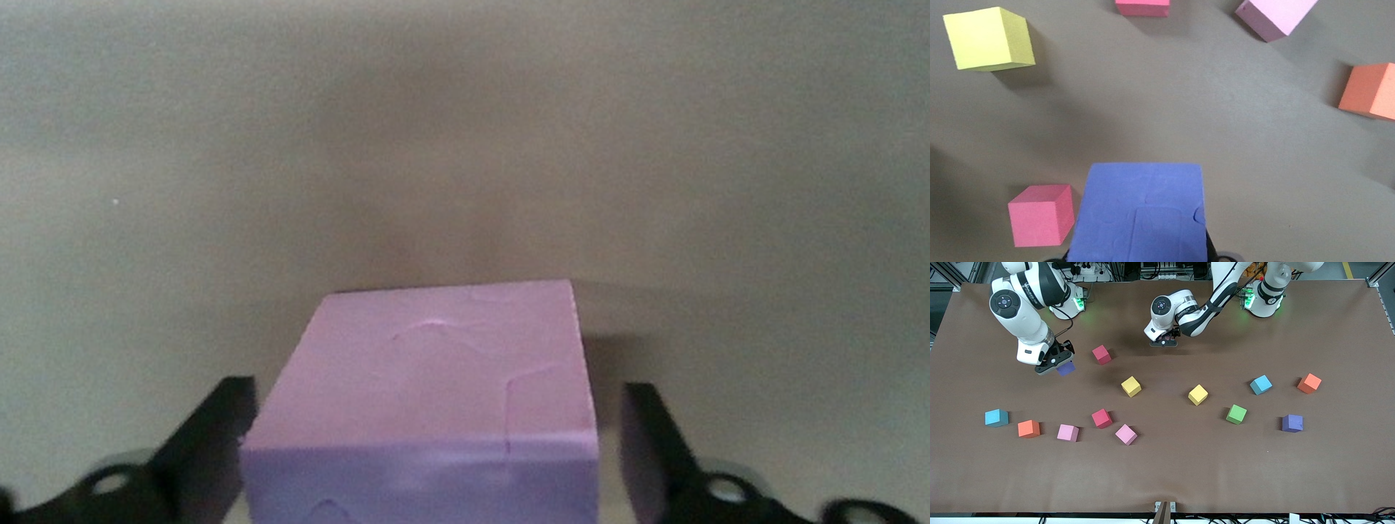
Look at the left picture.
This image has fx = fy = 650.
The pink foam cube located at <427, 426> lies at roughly 0.112m from the camera.
